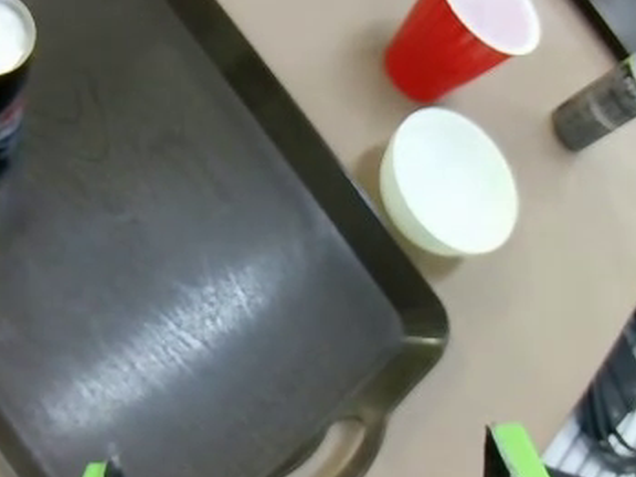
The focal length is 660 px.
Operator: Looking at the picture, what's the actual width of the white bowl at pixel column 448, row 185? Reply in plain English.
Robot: The white bowl at pixel column 448, row 185 is approximately 11.3 centimeters in width.
